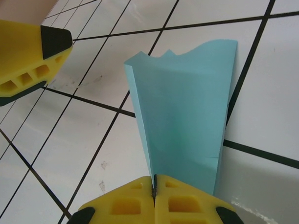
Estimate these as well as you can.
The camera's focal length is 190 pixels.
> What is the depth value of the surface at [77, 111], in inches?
~9.0 inches
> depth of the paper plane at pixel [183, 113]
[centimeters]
~13.8 centimeters
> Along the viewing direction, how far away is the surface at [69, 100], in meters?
~0.254 meters
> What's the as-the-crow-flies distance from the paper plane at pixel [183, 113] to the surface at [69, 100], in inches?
~6.9 inches
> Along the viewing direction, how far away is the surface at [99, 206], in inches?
~2.5 inches
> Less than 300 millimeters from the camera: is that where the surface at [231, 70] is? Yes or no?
yes
